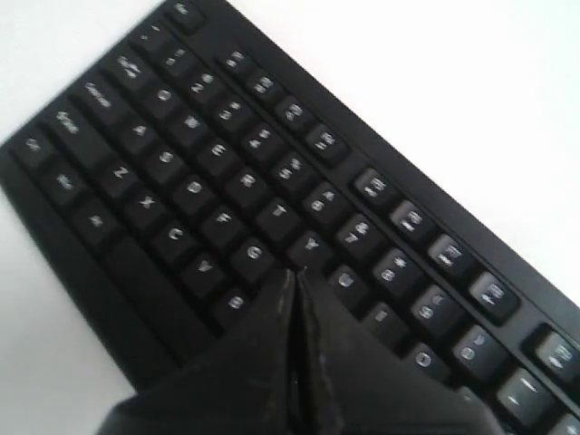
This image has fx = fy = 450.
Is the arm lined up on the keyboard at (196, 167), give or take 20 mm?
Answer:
Nope.
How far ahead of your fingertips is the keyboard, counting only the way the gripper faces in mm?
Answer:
87 mm.
